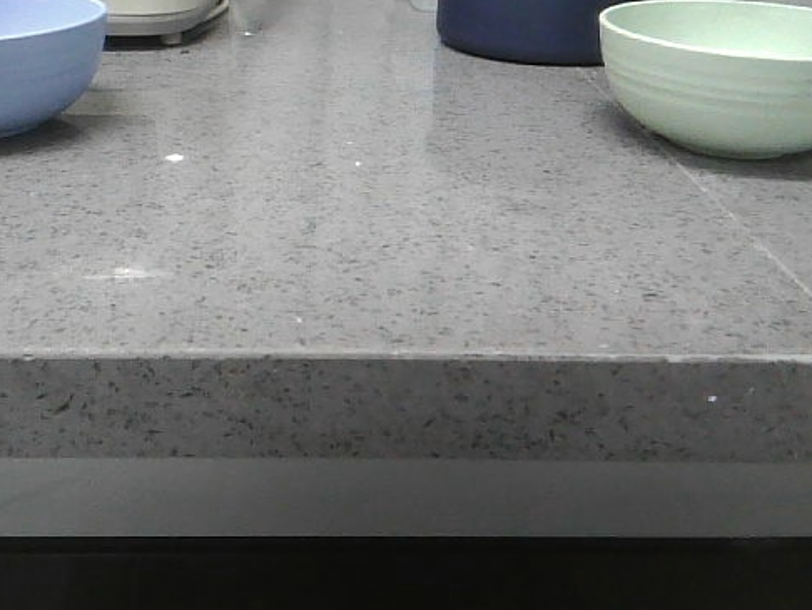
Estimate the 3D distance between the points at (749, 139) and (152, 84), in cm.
39.1
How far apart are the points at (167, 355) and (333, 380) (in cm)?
5.0
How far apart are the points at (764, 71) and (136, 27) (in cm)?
40.0
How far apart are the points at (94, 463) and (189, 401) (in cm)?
5.9
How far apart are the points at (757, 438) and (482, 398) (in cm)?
8.7
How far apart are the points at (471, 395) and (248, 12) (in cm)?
73.9
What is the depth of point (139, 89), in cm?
58.5
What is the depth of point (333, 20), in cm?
84.4
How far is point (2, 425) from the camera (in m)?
0.25
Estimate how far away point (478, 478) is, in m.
0.29
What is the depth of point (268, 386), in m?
0.25
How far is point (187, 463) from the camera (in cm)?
28.3
